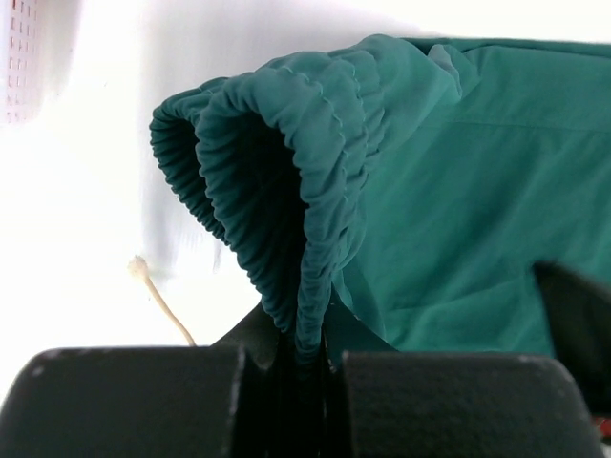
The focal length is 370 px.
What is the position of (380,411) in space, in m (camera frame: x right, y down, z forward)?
(0.006, 0.014, 0.030)

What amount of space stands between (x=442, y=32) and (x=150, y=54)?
0.22 metres

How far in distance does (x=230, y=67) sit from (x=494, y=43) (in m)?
0.20

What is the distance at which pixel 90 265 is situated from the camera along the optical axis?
1.018 feet

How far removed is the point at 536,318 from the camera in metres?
0.32

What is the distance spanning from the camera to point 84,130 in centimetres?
27.4

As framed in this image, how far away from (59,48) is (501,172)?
34.7 cm

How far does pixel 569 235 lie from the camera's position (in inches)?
12.56

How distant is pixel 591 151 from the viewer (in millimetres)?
309

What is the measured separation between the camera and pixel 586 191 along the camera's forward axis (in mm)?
316

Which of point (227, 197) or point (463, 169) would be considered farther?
point (463, 169)

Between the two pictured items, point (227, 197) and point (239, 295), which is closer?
point (227, 197)

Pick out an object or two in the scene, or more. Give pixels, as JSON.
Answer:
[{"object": "waistband", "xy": [277, 134]}]

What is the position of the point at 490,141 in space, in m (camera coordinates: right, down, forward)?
(0.152, -0.081, 0.299)

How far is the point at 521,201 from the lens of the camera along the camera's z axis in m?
0.31

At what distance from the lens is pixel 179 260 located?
320 millimetres

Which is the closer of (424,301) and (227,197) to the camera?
(227,197)

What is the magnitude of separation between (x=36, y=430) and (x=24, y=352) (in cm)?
37.8
